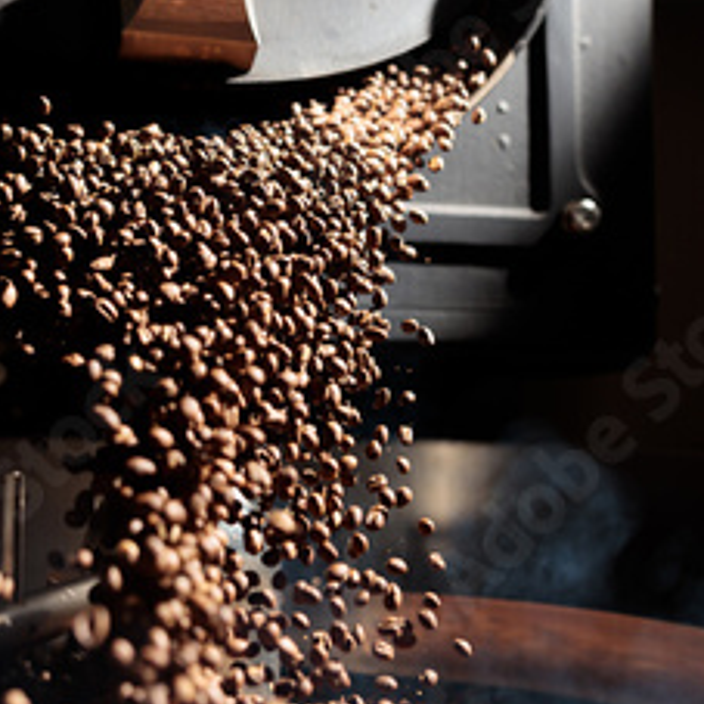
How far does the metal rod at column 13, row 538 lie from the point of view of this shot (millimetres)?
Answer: 1099
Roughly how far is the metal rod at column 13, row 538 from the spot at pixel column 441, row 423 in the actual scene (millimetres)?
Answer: 316
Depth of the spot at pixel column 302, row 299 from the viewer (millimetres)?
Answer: 944
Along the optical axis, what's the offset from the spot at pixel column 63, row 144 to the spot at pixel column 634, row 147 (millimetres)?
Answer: 142
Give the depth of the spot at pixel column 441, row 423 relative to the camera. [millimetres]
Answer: 1301
